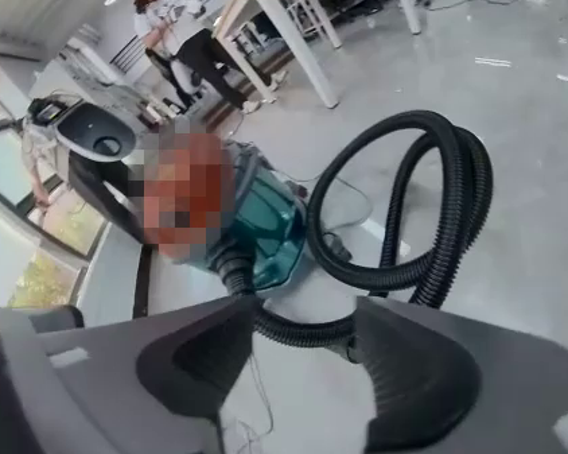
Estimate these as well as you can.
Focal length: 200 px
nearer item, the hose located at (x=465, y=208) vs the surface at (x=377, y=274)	the hose located at (x=465, y=208)
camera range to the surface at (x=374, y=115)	26.7 inches
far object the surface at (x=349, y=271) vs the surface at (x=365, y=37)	the surface at (x=365, y=37)
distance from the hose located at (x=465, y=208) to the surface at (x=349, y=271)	7.9 inches
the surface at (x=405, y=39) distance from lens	32.3 inches
